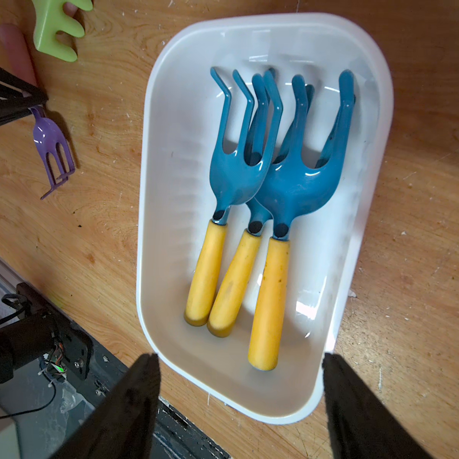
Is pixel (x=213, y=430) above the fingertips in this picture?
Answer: no
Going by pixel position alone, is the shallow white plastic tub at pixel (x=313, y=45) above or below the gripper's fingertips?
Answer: above
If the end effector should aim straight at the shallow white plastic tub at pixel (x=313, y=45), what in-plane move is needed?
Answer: 3.8cm to the right, 10.8cm up
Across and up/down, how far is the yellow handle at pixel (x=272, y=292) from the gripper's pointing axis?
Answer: 1.9cm to the right, 4.7cm down
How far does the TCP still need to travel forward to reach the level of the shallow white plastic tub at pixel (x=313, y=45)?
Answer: 11.6cm
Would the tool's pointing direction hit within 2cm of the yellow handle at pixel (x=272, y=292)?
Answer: no
